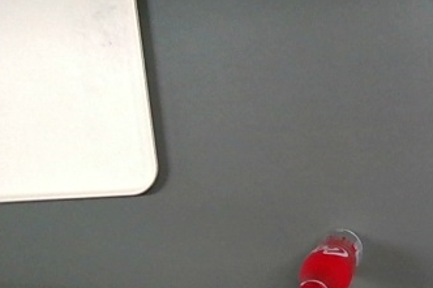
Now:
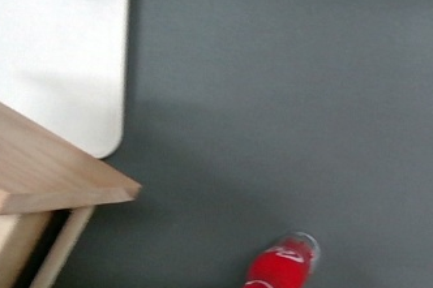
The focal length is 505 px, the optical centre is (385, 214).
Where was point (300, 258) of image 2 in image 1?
[345, 253]
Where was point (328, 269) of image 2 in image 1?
[373, 259]
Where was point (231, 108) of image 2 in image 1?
[254, 122]
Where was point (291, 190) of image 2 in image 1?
[325, 190]
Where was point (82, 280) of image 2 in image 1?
out of view
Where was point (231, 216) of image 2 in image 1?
[273, 225]
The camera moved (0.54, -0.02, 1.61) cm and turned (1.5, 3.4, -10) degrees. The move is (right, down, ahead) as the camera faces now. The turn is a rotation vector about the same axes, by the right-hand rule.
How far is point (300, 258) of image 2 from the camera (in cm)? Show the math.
Same point in image 1: (345, 253)
Lens distortion: small
Corrected for the turn = (345, 253) rotated by (-1.5, -3.4, 10) degrees = (307, 256)
Disparity in x = 307 - 300 = 7 px, too small to triangulate
Depth: about 51.4 cm
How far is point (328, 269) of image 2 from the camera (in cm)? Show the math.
Same point in image 1: (373, 259)
Lens distortion: small
Corrected for the turn = (373, 259) rotated by (-1.5, -3.4, 10) degrees = (334, 267)
Disparity in x = 334 - 328 = 6 px, too small to triangulate
Depth: about 59.8 cm
